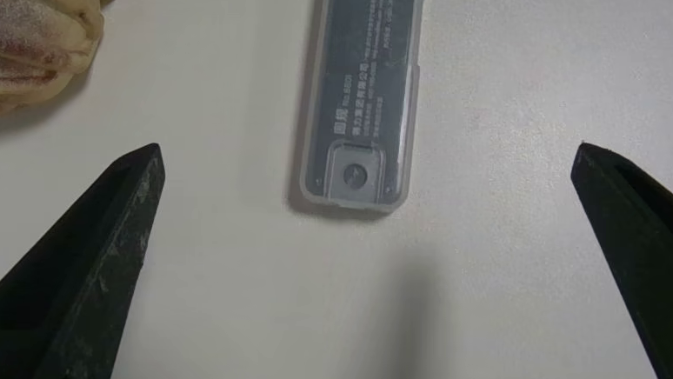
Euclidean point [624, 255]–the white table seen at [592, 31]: 12.8 centimetres
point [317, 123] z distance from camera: 18.3 centimetres
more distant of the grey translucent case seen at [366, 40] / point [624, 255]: the grey translucent case seen at [366, 40]
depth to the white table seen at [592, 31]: 20.4 centimetres
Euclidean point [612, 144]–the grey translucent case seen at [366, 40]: 9.3 centimetres
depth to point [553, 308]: 18.8 centimetres
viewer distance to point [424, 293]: 18.9 centimetres
